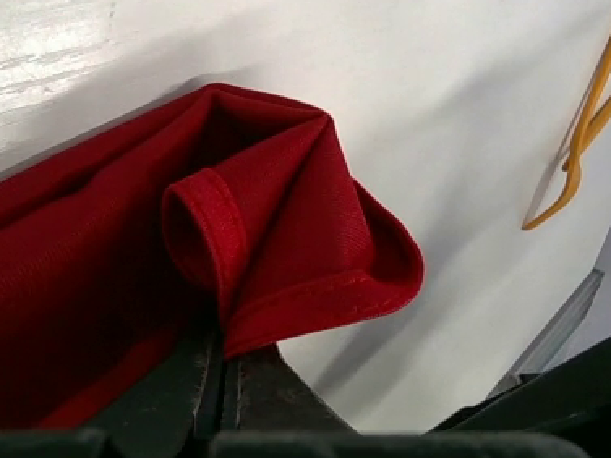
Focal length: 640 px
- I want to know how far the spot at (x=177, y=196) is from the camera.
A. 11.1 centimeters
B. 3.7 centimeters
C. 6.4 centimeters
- A
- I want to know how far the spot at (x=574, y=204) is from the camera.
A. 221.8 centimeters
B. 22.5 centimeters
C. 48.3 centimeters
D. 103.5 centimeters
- C
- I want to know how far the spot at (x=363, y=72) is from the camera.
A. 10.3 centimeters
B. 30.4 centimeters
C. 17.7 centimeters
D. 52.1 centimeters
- C
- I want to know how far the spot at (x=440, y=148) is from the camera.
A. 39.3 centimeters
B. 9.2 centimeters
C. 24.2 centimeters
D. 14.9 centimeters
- C
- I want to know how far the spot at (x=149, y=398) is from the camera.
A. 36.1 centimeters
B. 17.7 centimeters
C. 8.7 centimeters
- C
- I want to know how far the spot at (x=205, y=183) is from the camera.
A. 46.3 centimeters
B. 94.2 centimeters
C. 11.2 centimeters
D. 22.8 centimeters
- C
